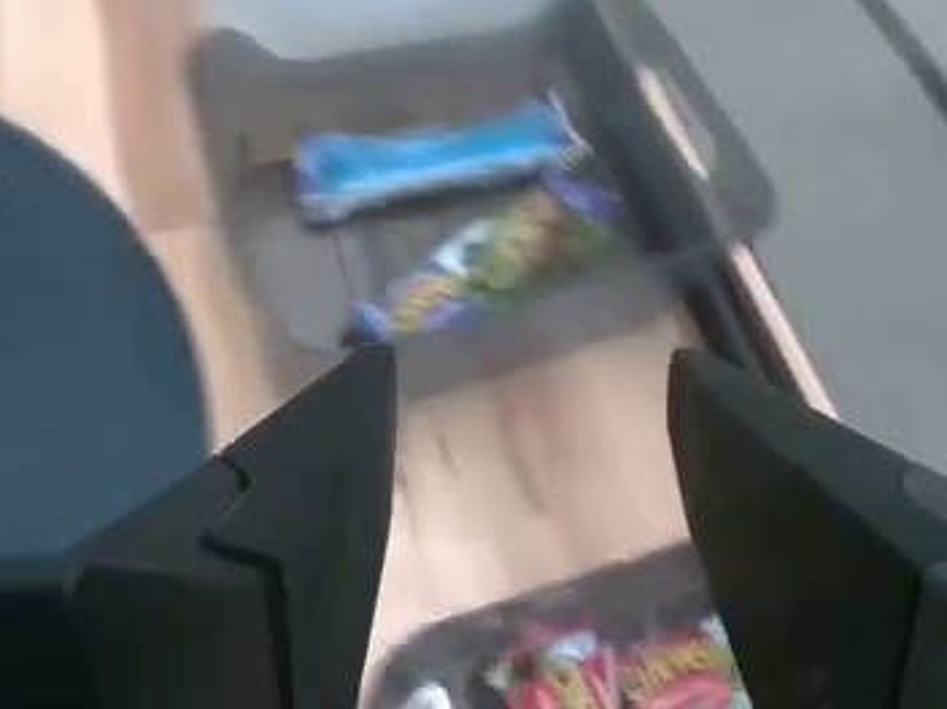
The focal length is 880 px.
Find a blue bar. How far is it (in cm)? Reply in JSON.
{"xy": [430, 155], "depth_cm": 38.0}
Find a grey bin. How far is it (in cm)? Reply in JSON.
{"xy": [667, 144], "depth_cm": 37.5}
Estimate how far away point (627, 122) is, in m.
0.398
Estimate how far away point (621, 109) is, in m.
0.401
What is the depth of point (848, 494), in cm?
6.8
